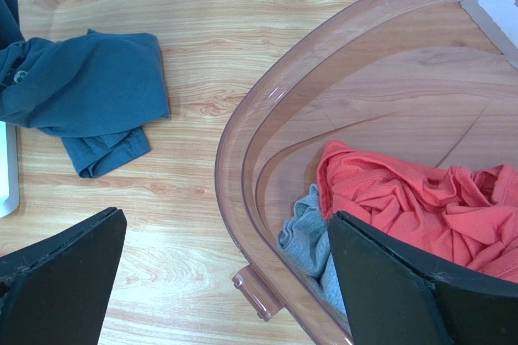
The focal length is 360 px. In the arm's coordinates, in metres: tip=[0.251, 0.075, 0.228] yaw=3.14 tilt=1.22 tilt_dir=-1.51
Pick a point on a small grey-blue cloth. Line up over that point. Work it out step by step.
Small grey-blue cloth: at (302, 237)
Going straight down, the gripper lands at: (255, 250)
Error right in the image ≈ 0.034 m
Error up in the image ≈ 0.015 m
Image right, in the arm's axes = (cos(yaw), sin(yaw)) = (cos(3.14), sin(3.14)) = (-1.000, 0.002)
Image up, in the arm's axes = (-sin(yaw), cos(yaw)) = (-0.002, -1.000)
Move = error right × image right + error up × image up = 0.034 × (-1.000, 0.002) + 0.015 × (-0.002, -1.000) = (-0.034, -0.015) m
New position = tip + move = (0.251, 0.075) + (-0.034, -0.015) = (0.217, 0.060) m
Distance to move = √((-0.034)² + (-0.015)²) = 0.037 m
Already lined up (within 0.02 m)? 0.037 ≥ 0.02, so no
